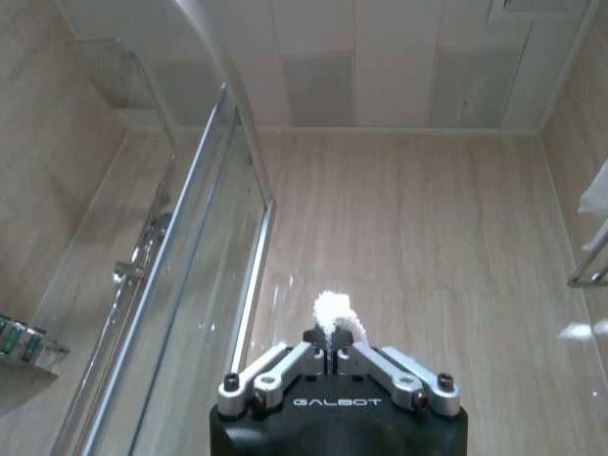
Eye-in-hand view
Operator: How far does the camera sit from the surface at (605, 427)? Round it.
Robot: approx. 33 in
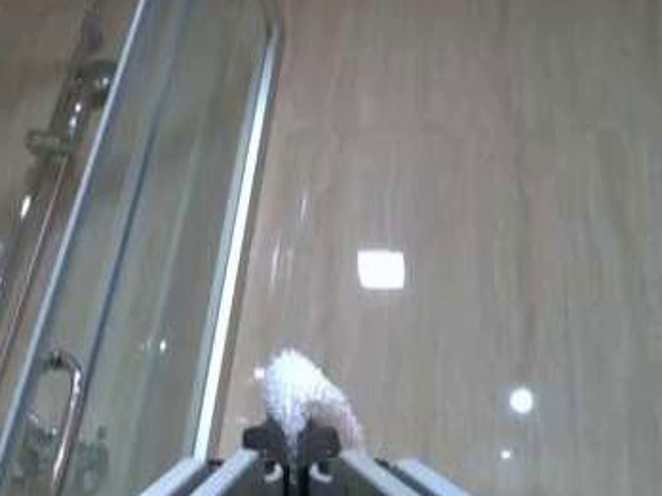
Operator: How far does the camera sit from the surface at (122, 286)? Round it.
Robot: approx. 31 in
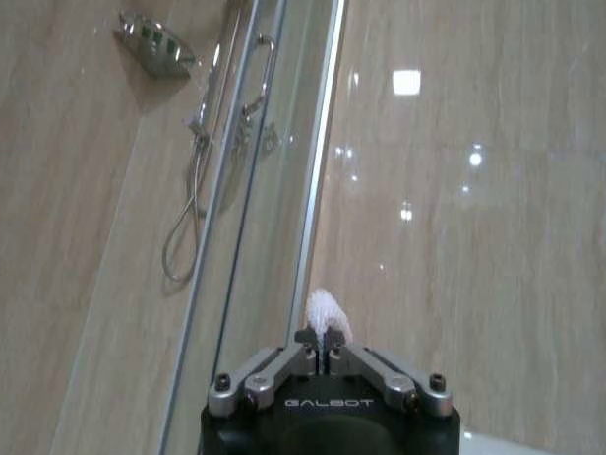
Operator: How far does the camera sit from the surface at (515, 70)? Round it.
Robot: approx. 39 in
